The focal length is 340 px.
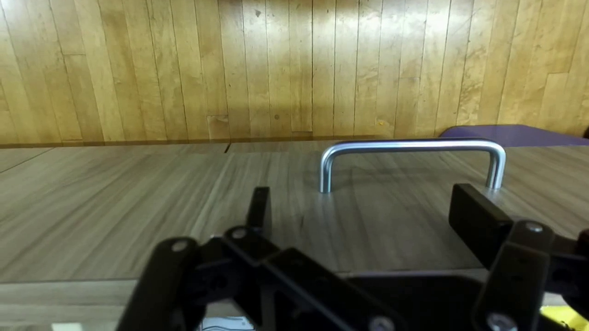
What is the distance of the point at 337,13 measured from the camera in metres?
0.805

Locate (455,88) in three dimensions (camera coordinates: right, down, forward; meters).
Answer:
(0.414, -0.202, 0.879)

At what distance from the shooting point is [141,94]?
86.6cm

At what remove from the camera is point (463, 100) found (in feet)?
2.930

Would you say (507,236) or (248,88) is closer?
(507,236)

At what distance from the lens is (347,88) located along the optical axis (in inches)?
34.15

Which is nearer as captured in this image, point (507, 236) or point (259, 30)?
point (507, 236)

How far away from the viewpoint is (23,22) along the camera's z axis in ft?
2.665

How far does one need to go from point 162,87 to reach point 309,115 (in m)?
0.383

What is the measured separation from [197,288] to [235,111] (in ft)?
2.639

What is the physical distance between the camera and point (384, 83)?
0.867 metres

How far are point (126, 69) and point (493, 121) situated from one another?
97.1 cm

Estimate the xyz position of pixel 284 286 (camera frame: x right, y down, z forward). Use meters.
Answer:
(-0.003, 0.031, 0.086)

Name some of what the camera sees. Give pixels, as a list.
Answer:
- handle (414, 145)

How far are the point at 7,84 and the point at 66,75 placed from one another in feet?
0.507

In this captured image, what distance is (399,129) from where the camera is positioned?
36.04 inches

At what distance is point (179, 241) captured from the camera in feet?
0.359
